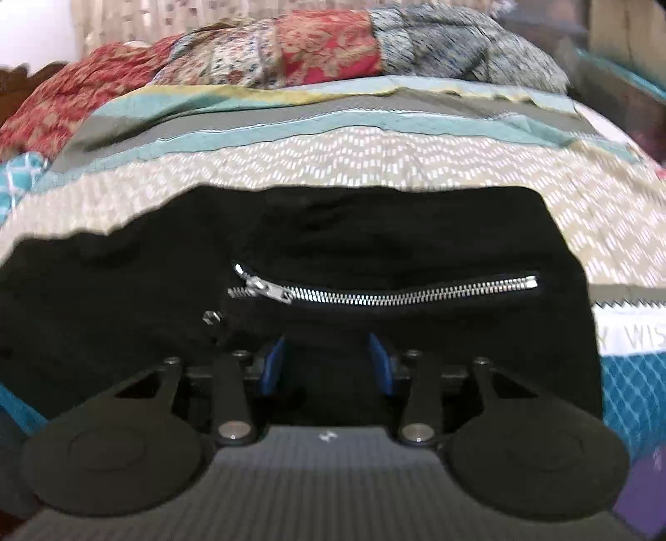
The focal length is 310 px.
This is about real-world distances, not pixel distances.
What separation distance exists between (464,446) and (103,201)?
42.3 centimetres

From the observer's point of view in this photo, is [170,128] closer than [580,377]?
No

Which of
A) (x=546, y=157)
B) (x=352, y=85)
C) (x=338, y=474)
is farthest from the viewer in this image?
(x=352, y=85)

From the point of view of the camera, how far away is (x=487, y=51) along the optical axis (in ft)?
1.721

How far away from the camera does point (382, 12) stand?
1.806 feet

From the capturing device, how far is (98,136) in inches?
24.06

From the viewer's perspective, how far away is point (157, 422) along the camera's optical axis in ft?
0.173

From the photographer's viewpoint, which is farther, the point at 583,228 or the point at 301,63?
the point at 301,63

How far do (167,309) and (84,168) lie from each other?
562 mm

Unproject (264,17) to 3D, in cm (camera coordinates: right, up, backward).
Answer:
(-20.8, 83.0, -77.6)

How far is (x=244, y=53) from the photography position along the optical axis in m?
0.575

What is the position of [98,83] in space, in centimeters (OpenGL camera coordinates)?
(-79.0, 63.3, -71.0)

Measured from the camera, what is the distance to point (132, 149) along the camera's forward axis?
0.458 metres

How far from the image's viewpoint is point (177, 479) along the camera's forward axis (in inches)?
1.52

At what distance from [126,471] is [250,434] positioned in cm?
2.6

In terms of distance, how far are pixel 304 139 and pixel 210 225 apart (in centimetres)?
19.6

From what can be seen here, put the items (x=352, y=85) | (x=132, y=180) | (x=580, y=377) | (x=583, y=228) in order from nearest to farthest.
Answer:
(x=580, y=377), (x=583, y=228), (x=132, y=180), (x=352, y=85)

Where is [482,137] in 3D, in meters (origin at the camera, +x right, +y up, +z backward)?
(0.173, 0.142, -0.291)

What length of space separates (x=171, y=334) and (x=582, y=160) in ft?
1.319

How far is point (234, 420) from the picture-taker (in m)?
0.058

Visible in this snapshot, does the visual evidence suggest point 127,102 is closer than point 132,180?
No

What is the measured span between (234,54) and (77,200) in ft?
1.625

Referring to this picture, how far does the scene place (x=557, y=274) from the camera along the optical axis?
0.428 ft
